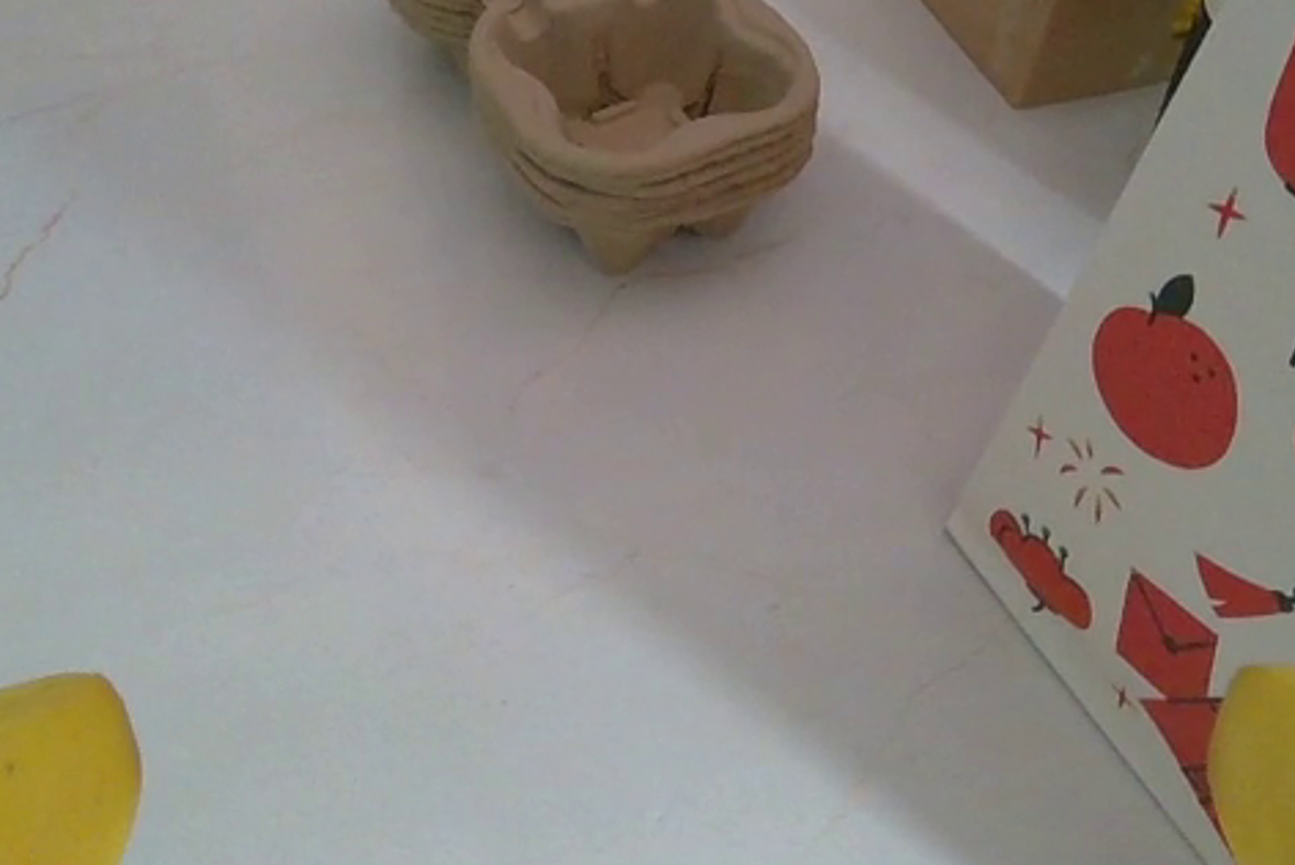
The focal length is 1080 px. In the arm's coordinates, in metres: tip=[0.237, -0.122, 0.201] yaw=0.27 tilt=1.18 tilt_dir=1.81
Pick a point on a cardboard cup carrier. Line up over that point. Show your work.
Cardboard cup carrier: at (596, 53)
Where the gripper would land: below the picture
Offset right in the picture: about -0.015 m
Offset up in the picture: about 0.295 m
Picture right, in the arm's axes = (cos(yaw), sin(yaw)) = (cos(0.27), sin(0.27)) = (0.964, 0.267)
Picture up, in the arm's axes = (-sin(yaw), cos(yaw)) = (-0.267, 0.964)
Move = offset right * picture right + offset up * picture up = -0.015 * (0.964, 0.267) + 0.295 * (-0.267, 0.964) = (-0.093, 0.280) m
Goal = tip + move = (0.237, -0.122) + (-0.093, 0.280) = (0.144, 0.158) m
Distance to move = sqrt((-0.093)^2 + 0.280^2) = 0.295 m
Lined up already (within 0.02 m)? 0.295 >= 0.02, so no
